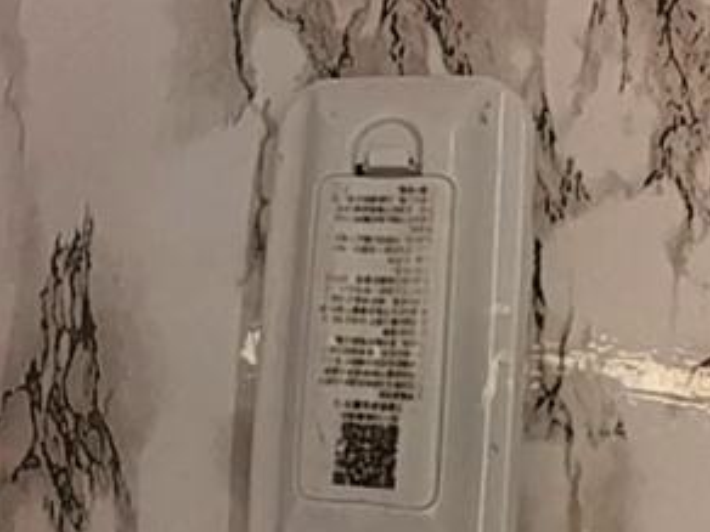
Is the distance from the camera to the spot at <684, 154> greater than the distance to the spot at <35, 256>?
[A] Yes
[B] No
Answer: [B]
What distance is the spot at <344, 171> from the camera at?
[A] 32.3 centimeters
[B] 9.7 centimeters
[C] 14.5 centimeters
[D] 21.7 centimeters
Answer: [C]
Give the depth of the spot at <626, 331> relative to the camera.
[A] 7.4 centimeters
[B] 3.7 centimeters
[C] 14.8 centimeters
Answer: [C]
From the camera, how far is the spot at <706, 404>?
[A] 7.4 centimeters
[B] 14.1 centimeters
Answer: [B]
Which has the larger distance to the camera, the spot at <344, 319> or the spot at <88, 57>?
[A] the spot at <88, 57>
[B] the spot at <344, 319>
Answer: [A]
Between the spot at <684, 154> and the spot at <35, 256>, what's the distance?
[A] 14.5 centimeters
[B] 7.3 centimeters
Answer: [A]
